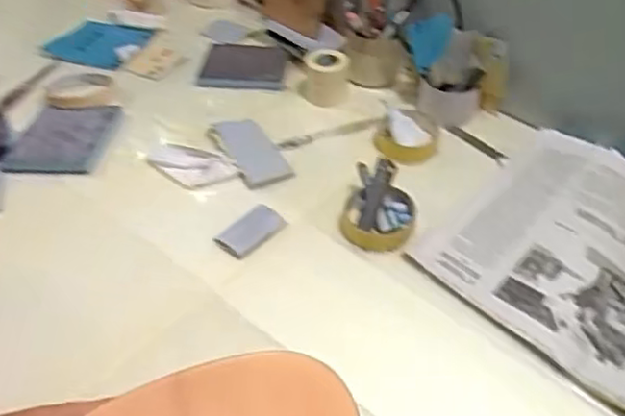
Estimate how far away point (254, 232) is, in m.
0.704
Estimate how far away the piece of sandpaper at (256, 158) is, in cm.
80.2
